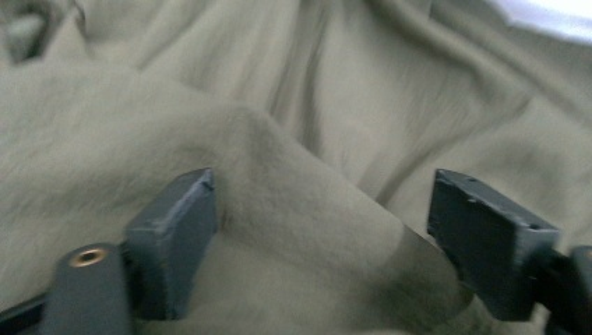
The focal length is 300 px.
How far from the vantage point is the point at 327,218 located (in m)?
0.098

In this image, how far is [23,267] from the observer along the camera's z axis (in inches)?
3.60

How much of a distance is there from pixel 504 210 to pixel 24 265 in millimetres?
135

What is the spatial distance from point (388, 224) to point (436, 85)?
12.9 cm

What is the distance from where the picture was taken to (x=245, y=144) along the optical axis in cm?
11.4

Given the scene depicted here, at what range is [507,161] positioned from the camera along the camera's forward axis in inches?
6.55

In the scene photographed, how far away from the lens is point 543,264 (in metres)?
0.066

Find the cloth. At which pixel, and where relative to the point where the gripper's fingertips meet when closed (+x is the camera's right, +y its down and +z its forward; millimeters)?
(307, 210), offset (-5, 7, -7)

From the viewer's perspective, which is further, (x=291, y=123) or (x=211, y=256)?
(x=291, y=123)

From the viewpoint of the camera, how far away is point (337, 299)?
0.093 m

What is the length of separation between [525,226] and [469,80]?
0.159m

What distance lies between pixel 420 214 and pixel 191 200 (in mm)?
108

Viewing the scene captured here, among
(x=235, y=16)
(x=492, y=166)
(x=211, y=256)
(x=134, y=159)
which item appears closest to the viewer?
(x=211, y=256)

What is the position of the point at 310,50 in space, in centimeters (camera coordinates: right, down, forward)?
(0.9, -7.4, 19.2)

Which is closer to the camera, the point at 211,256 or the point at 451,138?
the point at 211,256

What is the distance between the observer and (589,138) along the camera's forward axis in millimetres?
178

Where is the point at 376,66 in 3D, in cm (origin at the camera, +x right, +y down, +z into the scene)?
(5.1, -6.4, 19.1)

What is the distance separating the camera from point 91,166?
11.1cm
